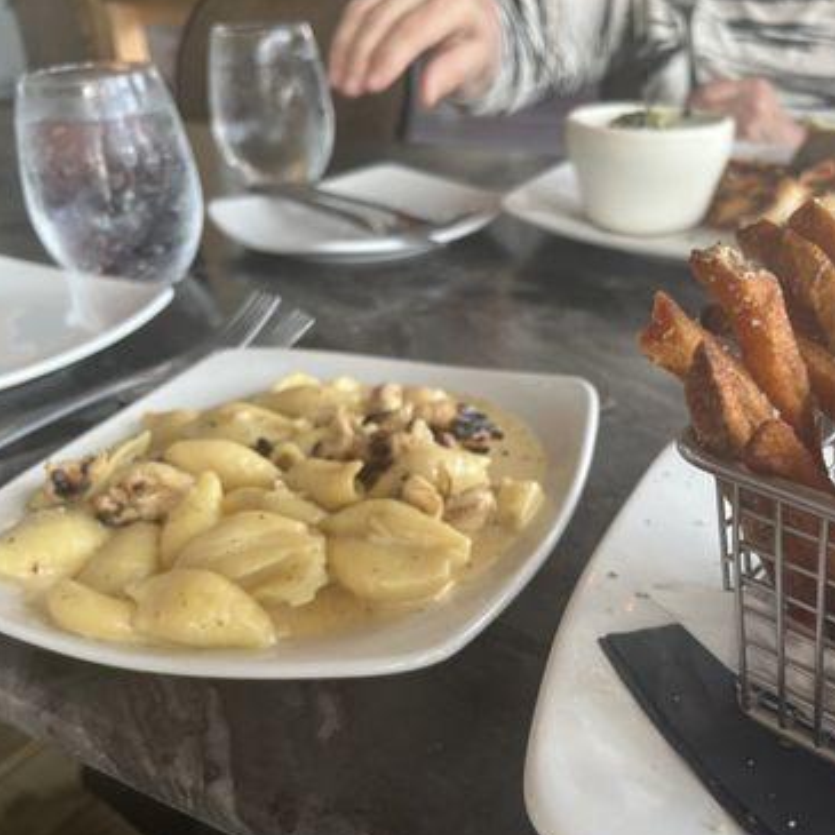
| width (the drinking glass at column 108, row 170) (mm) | 78 |
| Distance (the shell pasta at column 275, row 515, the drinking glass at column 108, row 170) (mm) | 288 |
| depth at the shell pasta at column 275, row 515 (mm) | 528 |
